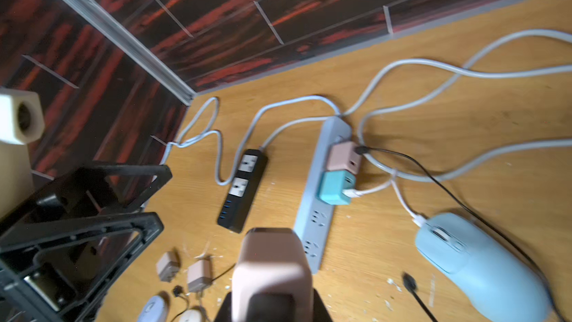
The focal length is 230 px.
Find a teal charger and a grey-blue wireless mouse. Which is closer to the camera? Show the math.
Teal charger: at (338, 181), depth ≈ 30.7 cm
Grey-blue wireless mouse: at (503, 288), depth ≈ 20.8 cm
Comparison: 20.8 < 30.7
Closer: grey-blue wireless mouse
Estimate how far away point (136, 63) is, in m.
0.74
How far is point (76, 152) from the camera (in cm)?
62.6
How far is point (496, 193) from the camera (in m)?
0.26
